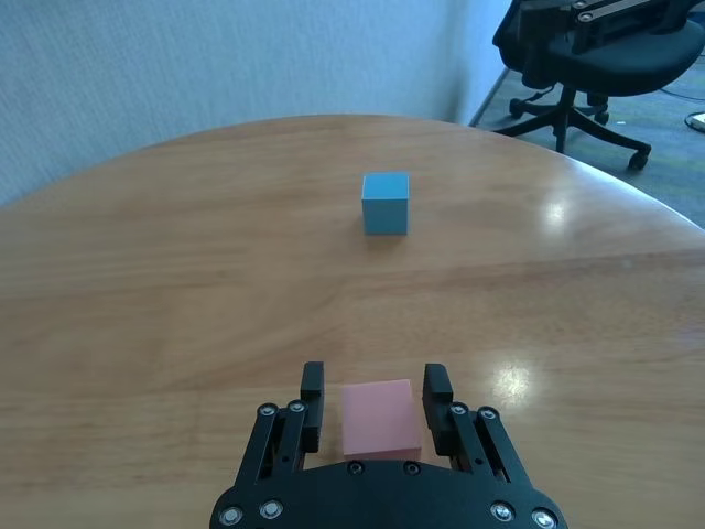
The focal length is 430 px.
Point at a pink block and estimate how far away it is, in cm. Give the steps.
Position in the image: (380, 419)
Edges: (343, 419), (416, 419)
Size in the image = 416 − 343 = 73 px
Physical size ≈ 2.9 cm
Depth = focal length × physical size ÷ size in the image = 430 × 2.9 ÷ 73 = 17.1 cm
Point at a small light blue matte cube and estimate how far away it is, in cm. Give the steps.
Position in the image: (386, 190)
Edges: (385, 172), (385, 234)
Size in the image = 234 − 172 = 62 px
Physical size ≈ 4.2 cm
Depth = focal length × physical size ÷ size in the image = 430 × 4.2 ÷ 62 = 29.1 cm
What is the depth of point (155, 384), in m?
0.230
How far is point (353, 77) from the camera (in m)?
0.858
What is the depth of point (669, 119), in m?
1.800
